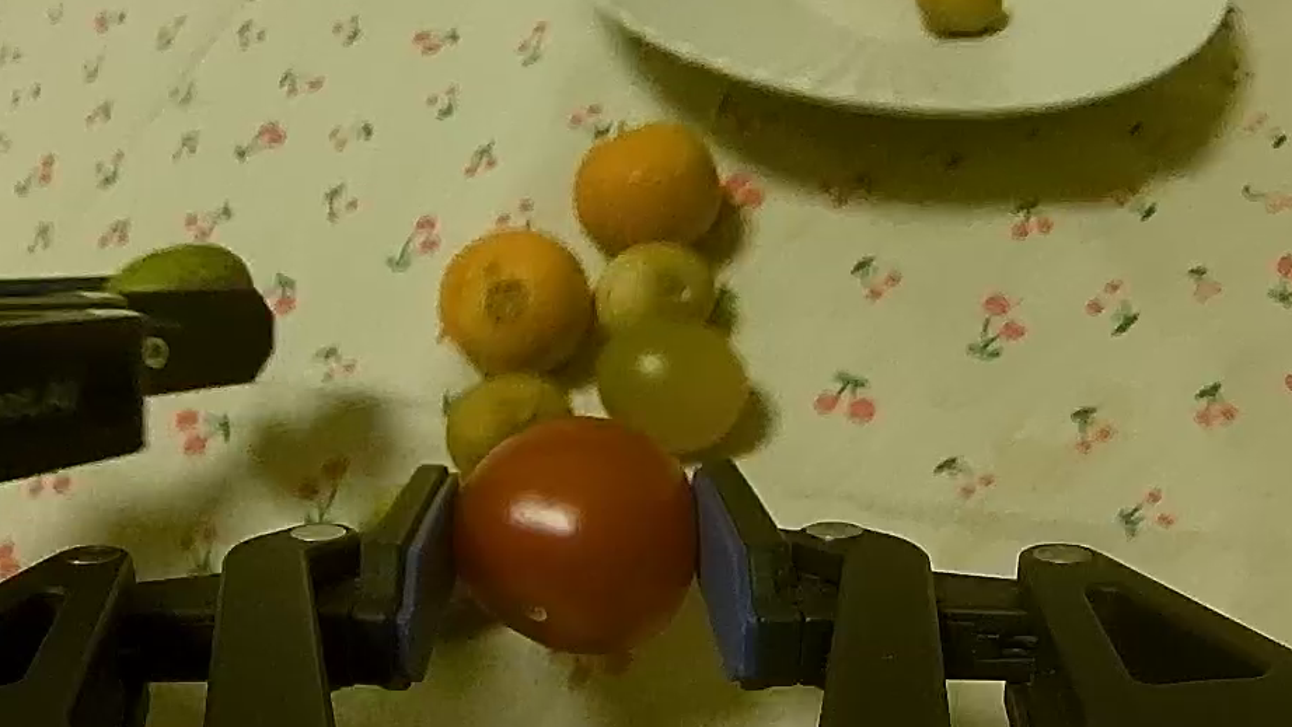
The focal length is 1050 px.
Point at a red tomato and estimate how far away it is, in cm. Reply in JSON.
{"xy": [579, 537], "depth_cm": 12.3}
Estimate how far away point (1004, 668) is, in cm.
8.4
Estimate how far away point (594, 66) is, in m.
0.312
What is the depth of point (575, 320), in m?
0.232
